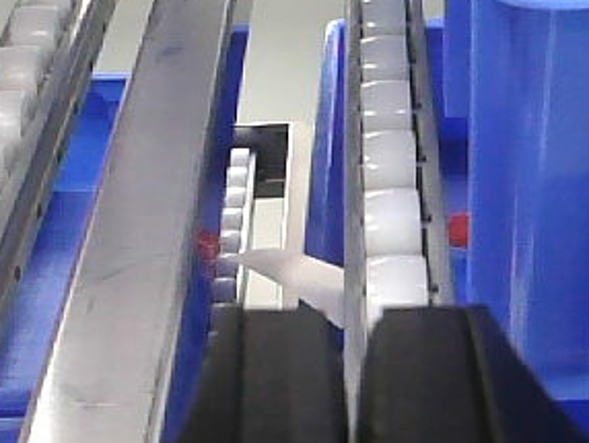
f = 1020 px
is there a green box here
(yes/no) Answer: no
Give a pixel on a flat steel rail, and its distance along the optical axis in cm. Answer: x=184, y=116, 41.7cm
